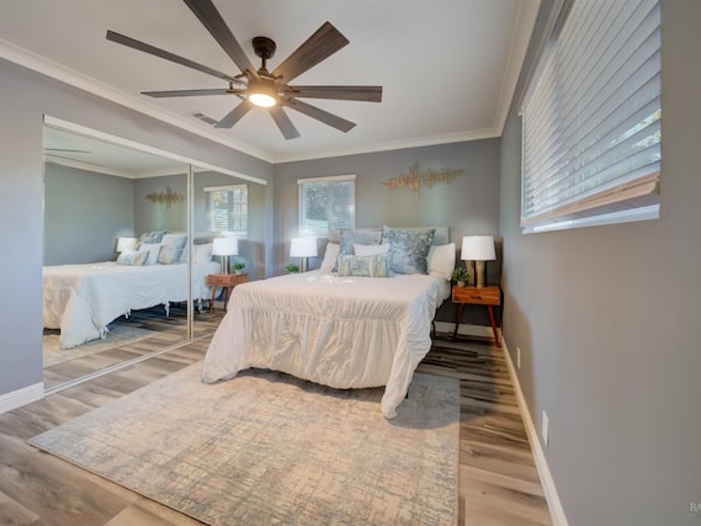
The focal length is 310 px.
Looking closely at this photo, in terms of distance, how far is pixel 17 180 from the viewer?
208cm

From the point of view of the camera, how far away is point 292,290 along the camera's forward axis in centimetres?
245

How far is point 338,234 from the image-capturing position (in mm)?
4480

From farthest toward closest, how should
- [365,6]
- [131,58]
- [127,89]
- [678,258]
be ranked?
[127,89] > [131,58] > [365,6] > [678,258]

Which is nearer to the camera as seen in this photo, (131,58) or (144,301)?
(131,58)

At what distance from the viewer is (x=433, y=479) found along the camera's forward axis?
1.50 m

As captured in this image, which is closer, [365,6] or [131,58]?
[365,6]

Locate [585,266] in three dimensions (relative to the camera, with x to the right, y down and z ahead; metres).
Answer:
(0.80, 0.01, 1.09)

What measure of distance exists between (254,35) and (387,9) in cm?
88

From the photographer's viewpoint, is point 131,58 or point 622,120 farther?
point 131,58

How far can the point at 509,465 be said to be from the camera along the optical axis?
1.62 meters

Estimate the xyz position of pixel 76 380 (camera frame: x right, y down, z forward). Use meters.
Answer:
(-2.25, 0.96, 2.45)

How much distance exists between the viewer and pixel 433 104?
308 centimetres

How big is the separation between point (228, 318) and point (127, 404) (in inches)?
34.4

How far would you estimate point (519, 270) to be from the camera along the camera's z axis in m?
2.43

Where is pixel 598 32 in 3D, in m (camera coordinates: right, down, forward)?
(0.83, -0.77, 1.07)

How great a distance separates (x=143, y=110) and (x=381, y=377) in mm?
3286

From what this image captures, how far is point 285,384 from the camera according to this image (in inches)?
96.9

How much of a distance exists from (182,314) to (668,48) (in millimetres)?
4122

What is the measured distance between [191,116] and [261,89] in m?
1.79

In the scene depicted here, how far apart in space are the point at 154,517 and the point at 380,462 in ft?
3.38

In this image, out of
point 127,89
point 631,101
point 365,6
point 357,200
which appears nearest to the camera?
point 631,101

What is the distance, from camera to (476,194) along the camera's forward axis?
3934 mm
